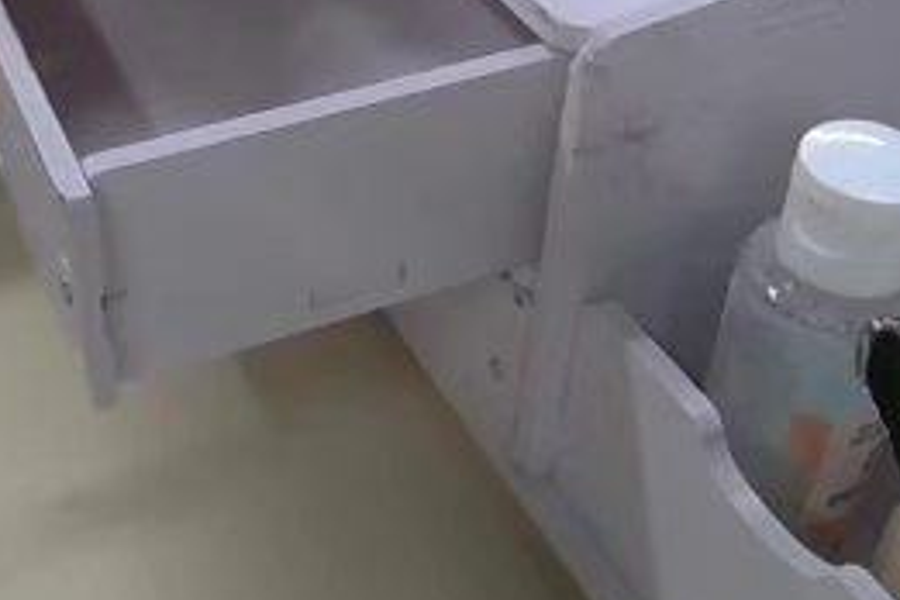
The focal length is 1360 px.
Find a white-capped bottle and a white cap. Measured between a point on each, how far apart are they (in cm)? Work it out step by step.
White-capped bottle: at (832, 267), depth ≈ 20.9 cm
White cap: at (863, 198), depth ≈ 20.1 cm
Offset in the image plane ≈ 1.0 cm
Depth offset = 20.9 - 20.1 = 0.8 cm
Total distance = √(offset in the image plane² + depth offset²) = √(1.0² + 0.8²) = 1.3 cm
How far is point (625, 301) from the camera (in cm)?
25.7
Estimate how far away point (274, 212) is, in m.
0.220
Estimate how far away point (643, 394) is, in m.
0.242
